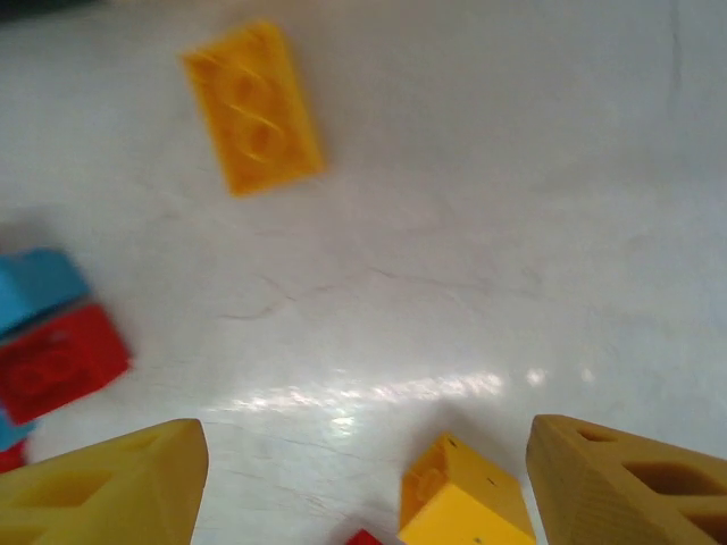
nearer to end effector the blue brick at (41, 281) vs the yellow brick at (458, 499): the yellow brick
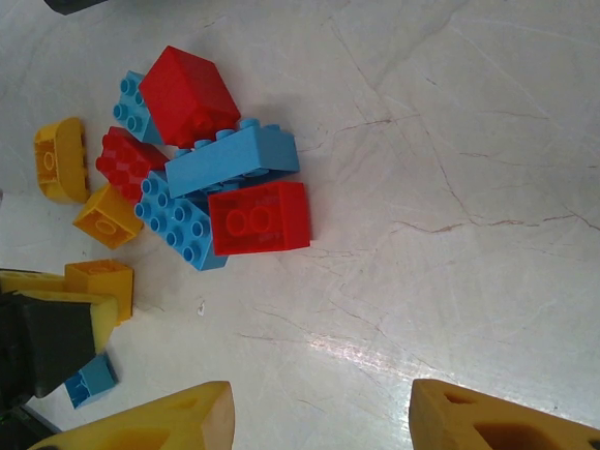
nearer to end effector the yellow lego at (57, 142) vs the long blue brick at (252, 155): the long blue brick
